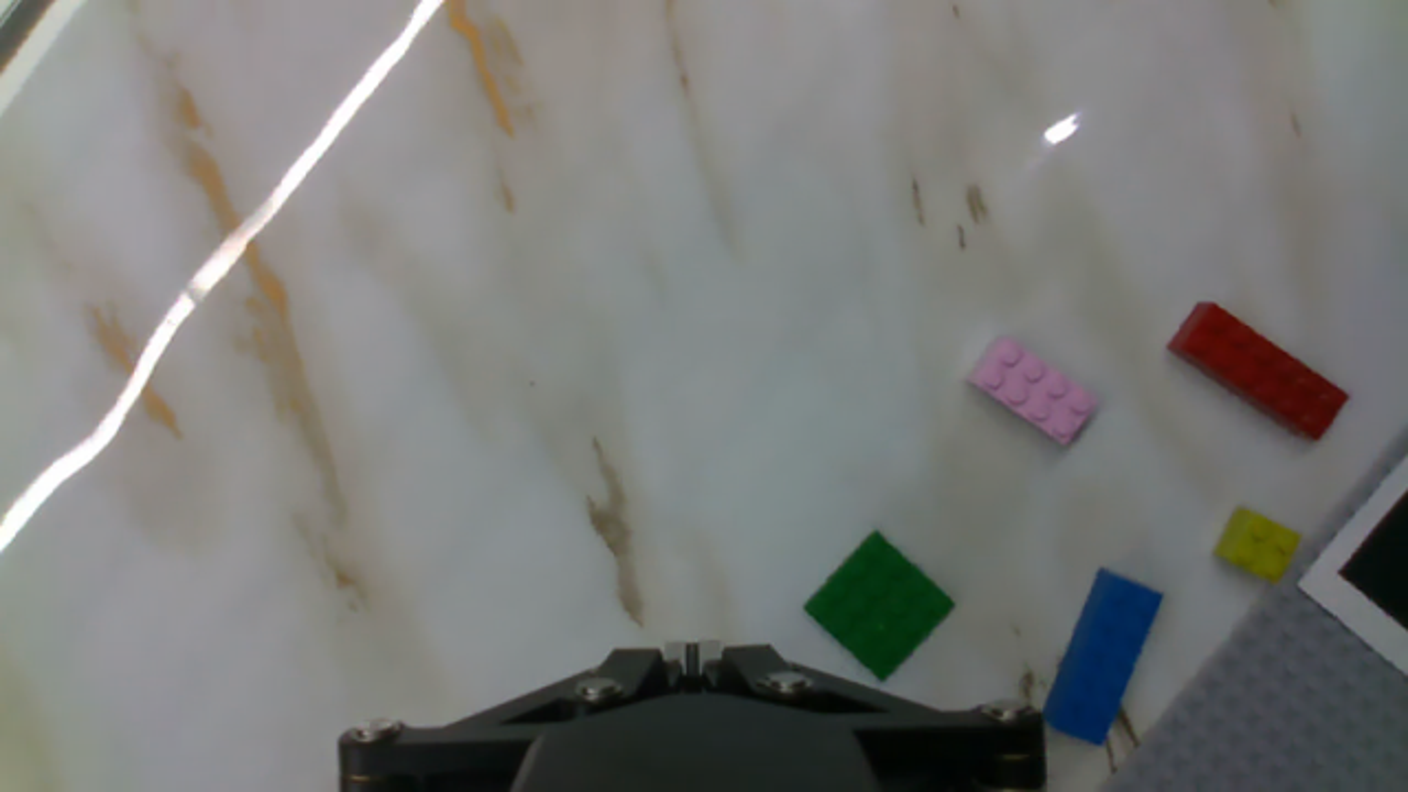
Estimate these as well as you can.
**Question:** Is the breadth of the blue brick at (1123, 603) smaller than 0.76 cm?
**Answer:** nope

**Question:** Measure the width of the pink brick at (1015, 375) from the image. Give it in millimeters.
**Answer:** 16 mm

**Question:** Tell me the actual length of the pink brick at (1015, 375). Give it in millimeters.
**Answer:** 35 mm

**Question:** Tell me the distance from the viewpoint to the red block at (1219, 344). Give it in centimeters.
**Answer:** 28.6 cm

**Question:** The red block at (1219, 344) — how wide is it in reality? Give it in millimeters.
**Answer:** 17 mm

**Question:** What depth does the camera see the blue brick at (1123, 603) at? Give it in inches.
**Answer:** 11.4 in

